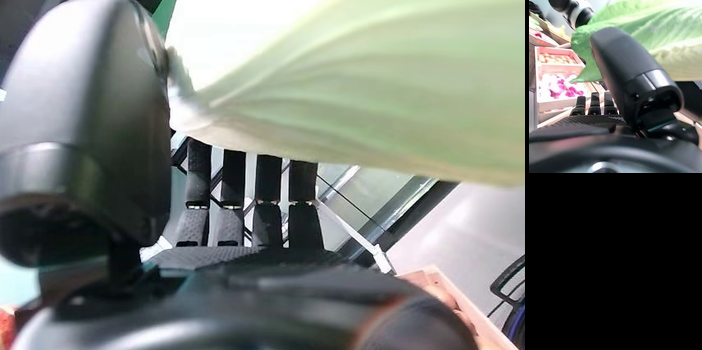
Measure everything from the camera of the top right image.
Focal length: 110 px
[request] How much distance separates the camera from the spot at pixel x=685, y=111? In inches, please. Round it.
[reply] 7 inches
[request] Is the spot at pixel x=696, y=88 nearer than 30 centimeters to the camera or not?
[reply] yes
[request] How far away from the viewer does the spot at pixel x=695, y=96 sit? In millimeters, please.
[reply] 170 millimeters
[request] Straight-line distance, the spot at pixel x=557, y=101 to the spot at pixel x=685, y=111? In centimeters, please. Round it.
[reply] 49 centimeters
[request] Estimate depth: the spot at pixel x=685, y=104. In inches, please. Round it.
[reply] 7 inches
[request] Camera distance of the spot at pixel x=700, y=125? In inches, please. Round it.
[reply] 15 inches
